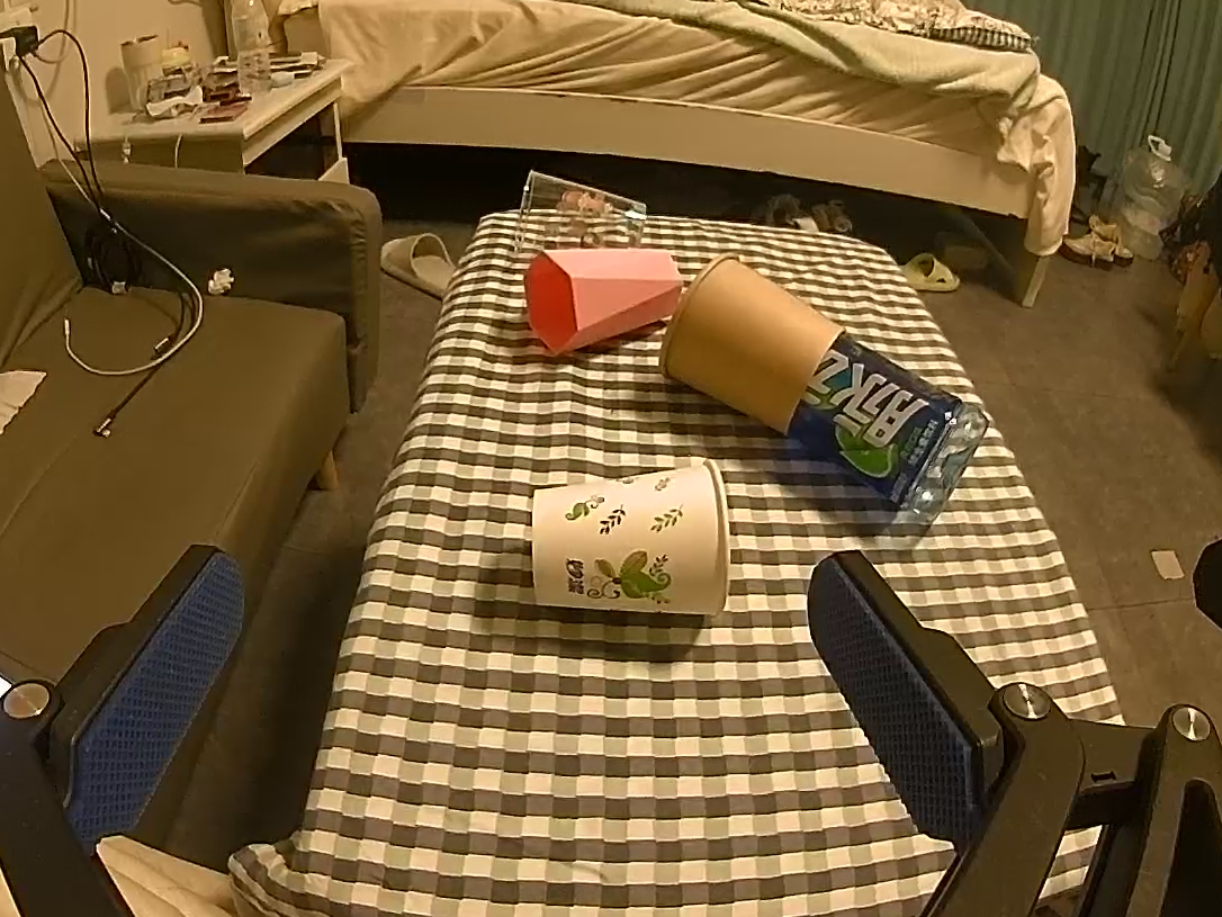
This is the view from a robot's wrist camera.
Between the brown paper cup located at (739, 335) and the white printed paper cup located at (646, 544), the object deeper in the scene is the brown paper cup.
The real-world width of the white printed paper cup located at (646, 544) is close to 6 cm.
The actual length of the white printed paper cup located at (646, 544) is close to 8 cm.
